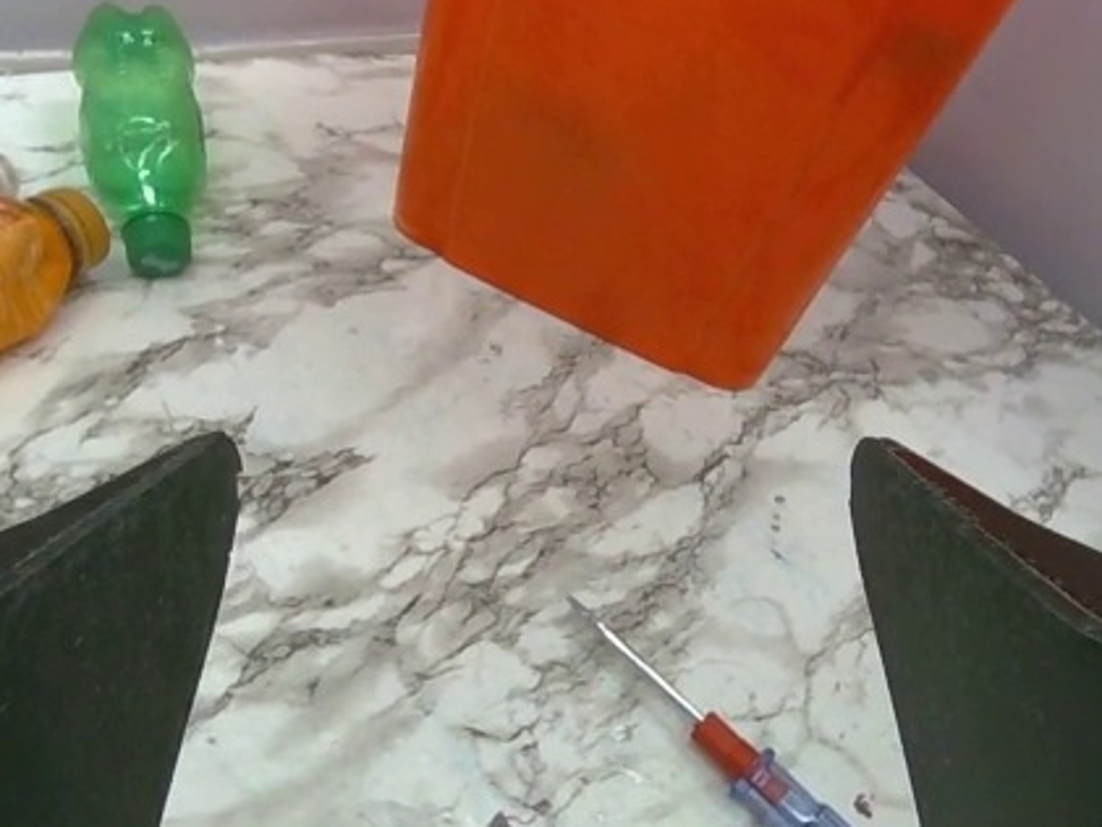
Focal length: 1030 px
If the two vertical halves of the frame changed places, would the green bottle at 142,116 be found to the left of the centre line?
no
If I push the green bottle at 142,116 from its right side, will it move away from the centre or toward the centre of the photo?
away from the centre
